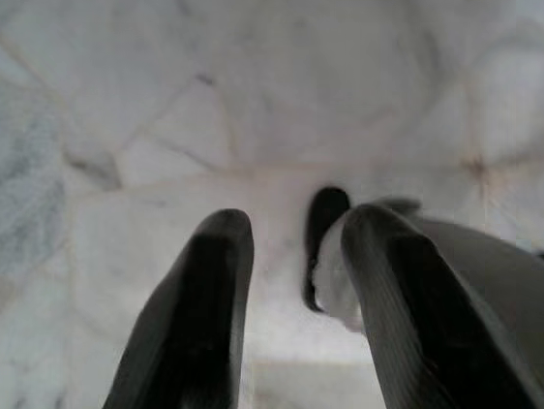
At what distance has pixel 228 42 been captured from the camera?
0.627 m

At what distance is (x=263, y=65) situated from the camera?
0.624 m

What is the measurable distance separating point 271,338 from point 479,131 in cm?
46.4

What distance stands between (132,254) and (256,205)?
0.222 metres

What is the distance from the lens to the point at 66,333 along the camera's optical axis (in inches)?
26.14

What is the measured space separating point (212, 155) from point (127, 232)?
0.190 meters

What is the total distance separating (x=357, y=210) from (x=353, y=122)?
545mm

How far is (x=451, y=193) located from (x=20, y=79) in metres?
0.734

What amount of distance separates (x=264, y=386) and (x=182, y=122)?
44.6 centimetres

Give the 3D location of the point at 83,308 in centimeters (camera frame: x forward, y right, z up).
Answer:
(66.1, -31.4, -17.3)

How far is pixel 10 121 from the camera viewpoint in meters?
0.660

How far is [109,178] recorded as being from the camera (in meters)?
0.651

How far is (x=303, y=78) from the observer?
0.620m

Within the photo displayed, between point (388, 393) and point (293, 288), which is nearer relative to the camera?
point (388, 393)

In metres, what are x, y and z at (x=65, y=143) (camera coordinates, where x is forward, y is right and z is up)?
(0.655, -0.346, 0.101)

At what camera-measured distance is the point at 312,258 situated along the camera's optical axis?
0.627 metres

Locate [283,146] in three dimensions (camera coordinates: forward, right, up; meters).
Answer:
(0.626, 0.018, 0.092)

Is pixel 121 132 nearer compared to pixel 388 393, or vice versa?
pixel 388 393

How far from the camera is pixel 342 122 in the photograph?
0.619 m

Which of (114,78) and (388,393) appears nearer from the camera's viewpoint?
(388,393)

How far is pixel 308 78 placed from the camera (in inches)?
24.39
